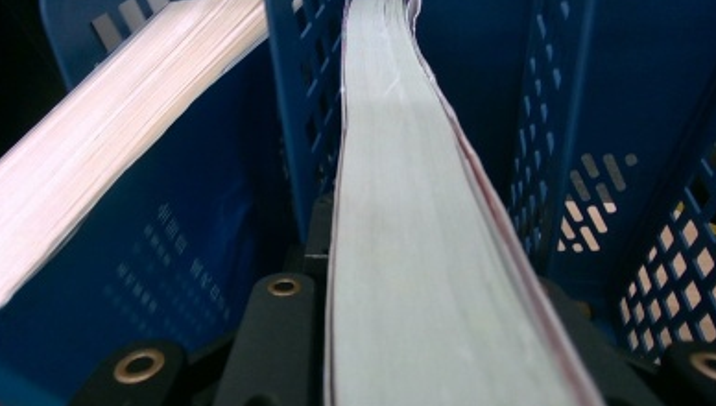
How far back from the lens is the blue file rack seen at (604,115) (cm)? 20.3 cm, roughly.
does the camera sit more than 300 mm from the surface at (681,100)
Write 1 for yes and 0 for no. 0
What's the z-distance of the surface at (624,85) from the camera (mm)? Close to 191 mm.
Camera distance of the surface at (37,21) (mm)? Looks like 1161 mm.
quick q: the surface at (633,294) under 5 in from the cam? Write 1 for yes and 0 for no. 0
